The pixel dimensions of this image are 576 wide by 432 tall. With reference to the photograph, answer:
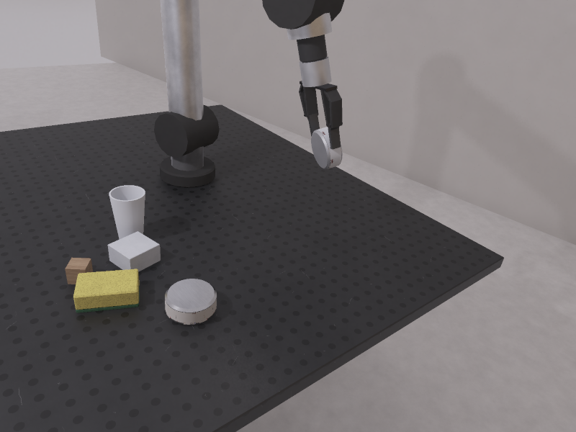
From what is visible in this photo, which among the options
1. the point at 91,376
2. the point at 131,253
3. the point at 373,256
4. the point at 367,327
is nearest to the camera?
the point at 91,376

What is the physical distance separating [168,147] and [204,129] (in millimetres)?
99

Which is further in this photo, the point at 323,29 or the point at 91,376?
the point at 323,29

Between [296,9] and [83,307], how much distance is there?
0.61m

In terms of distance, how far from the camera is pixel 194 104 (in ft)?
3.56

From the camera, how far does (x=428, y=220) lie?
1129 mm

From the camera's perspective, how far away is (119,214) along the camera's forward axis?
0.88 metres

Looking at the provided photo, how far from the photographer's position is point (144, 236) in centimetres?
88.1

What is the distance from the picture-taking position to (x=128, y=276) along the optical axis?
30.69 inches

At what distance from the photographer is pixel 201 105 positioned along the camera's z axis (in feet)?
3.65

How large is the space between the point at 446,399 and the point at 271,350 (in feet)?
3.43

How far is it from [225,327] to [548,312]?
174.1cm

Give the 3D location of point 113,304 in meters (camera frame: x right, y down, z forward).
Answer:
(-0.288, 0.146, 0.749)

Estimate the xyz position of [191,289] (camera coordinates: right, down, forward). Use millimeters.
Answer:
(-162, 123, 766)

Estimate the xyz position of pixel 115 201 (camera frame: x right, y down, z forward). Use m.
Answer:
(-0.327, -0.028, 0.861)

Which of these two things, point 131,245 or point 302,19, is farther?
point 131,245

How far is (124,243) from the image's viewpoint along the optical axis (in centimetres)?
85.4

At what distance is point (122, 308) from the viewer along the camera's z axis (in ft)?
2.49

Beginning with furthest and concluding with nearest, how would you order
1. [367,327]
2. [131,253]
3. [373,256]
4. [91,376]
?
[373,256] > [131,253] > [367,327] > [91,376]

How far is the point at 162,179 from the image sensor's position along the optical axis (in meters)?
1.17

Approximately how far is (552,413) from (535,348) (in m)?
0.31

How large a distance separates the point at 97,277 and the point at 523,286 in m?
1.95
